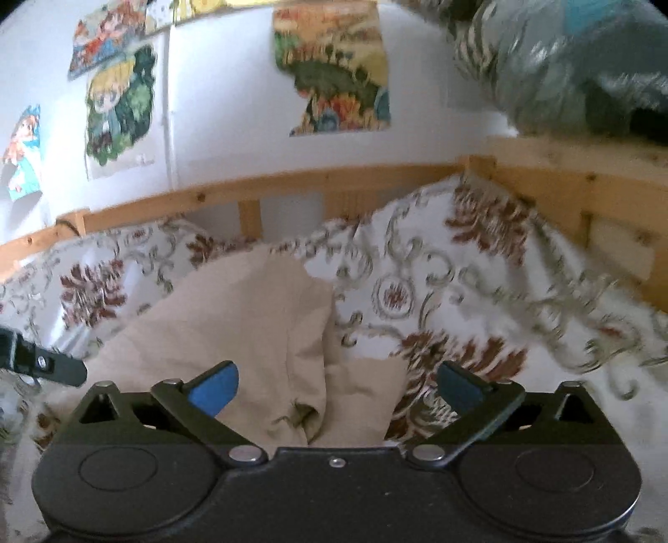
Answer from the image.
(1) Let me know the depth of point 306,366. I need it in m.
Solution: 0.255m
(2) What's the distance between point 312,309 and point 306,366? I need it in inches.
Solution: 3.8in
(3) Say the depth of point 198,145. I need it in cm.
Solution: 64.3cm
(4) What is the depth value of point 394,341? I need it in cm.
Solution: 34.8cm
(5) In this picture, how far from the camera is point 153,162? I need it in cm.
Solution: 64.4cm
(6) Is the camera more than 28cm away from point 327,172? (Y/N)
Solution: Y
